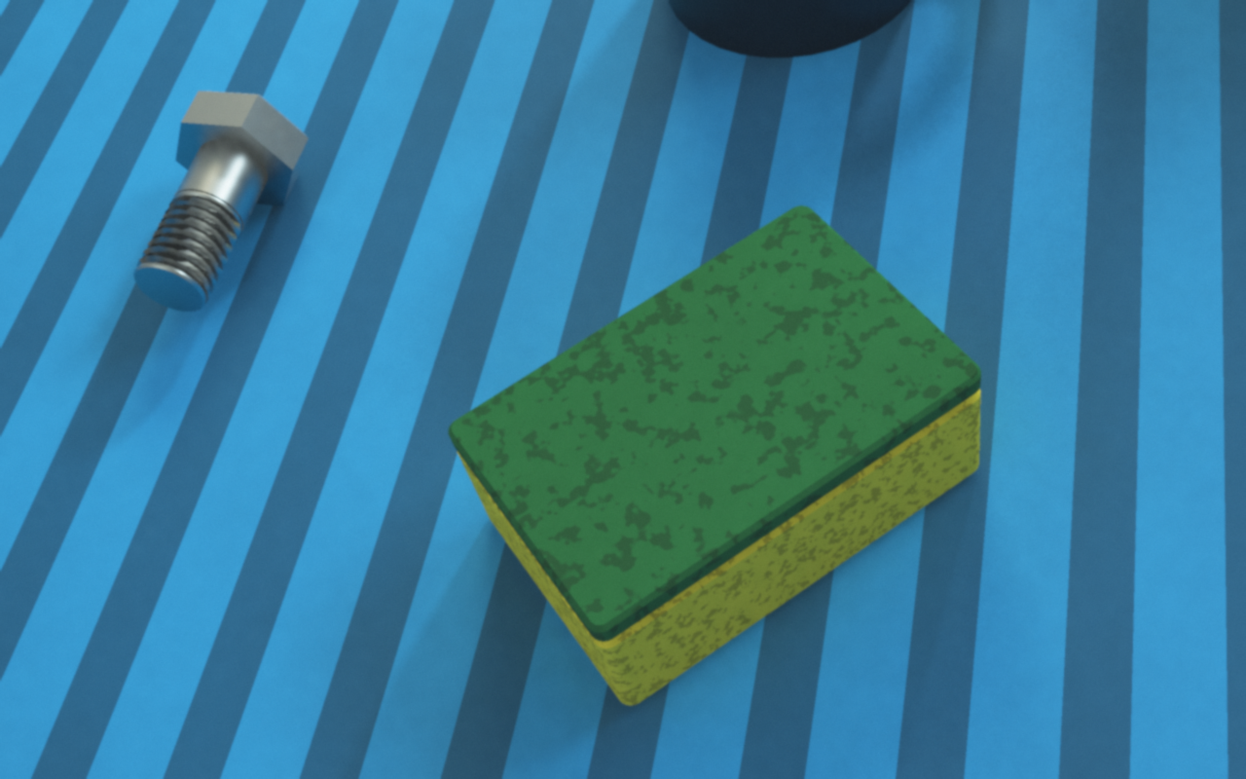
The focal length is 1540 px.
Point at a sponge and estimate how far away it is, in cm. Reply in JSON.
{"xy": [721, 448], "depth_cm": 31.1}
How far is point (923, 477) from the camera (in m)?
0.326
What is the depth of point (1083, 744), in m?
0.302
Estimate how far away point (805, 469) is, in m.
0.305
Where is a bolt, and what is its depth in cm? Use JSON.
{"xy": [218, 192], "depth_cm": 40.0}
